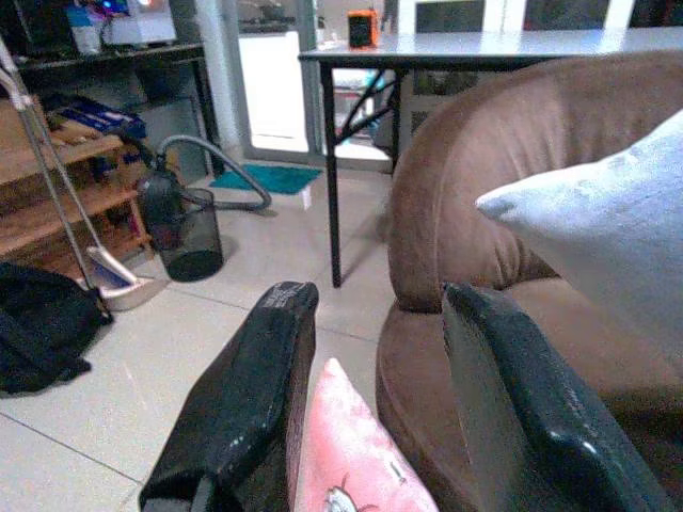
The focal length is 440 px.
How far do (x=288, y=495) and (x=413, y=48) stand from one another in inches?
45.74

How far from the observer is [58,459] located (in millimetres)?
933

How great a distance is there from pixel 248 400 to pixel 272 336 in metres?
0.01

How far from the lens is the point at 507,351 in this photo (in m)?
0.07

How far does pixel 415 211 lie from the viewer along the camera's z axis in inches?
25.42

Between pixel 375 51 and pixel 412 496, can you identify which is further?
pixel 375 51

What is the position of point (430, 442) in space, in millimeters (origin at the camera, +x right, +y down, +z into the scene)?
(104, 229, 532)

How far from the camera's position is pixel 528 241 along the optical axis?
338 mm

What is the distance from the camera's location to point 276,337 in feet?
0.23

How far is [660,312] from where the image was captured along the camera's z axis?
0.28m

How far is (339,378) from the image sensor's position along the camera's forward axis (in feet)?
2.02

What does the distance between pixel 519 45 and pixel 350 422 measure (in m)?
0.97

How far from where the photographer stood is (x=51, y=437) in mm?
977

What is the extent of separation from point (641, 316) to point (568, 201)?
0.09 meters

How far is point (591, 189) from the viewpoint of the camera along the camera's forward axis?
11.32 inches

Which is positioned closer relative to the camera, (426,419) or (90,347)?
(426,419)

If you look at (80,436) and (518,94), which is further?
(80,436)

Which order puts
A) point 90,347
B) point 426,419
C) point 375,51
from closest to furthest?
point 426,419, point 375,51, point 90,347

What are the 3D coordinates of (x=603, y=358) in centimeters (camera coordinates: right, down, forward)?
(34.1, 13.6, 57.0)

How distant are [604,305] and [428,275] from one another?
353 mm

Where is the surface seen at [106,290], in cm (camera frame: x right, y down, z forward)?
(-73.5, 10.6, 132.4)

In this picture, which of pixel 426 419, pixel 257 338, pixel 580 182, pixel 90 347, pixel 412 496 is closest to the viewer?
pixel 257 338

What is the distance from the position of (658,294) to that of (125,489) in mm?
987
